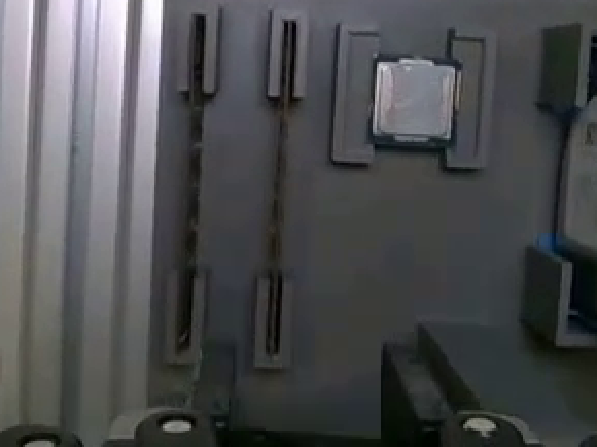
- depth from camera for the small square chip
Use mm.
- 330 mm, roughly.
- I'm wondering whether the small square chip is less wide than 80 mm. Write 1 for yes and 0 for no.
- 1
